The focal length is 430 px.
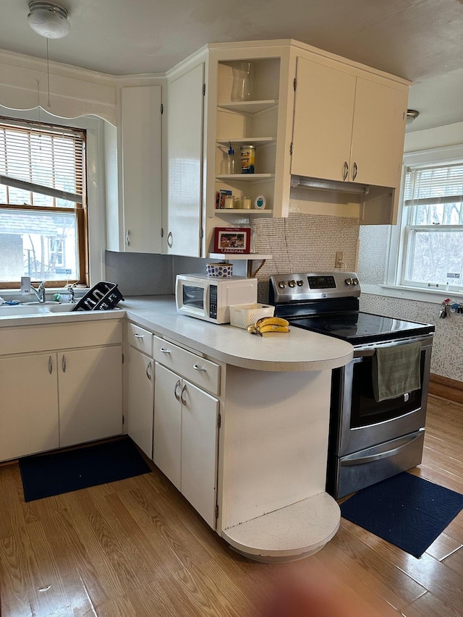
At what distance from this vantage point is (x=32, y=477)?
2400 mm

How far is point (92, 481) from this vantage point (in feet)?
7.86

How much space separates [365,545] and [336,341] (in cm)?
93

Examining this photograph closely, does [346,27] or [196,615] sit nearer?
[196,615]

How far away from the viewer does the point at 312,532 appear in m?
1.85

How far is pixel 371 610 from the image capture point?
158cm

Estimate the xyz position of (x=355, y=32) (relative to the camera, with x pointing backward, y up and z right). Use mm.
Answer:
(-2111, 1369, 615)

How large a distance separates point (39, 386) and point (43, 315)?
426 millimetres

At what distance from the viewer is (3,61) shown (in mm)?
2559

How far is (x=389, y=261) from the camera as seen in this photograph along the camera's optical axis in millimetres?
4312

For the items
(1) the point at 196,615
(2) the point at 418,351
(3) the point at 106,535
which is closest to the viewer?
(1) the point at 196,615

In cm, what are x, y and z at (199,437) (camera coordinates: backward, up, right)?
(-195, -59, -15)

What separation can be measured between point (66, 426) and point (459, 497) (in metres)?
2.31

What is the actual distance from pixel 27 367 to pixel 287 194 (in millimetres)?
1786

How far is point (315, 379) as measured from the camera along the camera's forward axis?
2004 mm

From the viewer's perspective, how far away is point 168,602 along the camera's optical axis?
160 centimetres

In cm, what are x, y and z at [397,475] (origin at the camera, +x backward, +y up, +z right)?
(-253, -99, 99)

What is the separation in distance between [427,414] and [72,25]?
3.54 metres

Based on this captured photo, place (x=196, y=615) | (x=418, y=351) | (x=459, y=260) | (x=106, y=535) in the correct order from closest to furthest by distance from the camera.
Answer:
(x=196, y=615)
(x=106, y=535)
(x=418, y=351)
(x=459, y=260)

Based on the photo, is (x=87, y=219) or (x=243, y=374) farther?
(x=87, y=219)

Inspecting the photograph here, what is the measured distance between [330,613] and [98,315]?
1.93 meters

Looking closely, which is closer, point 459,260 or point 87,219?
point 87,219

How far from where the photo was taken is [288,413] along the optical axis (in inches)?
76.4
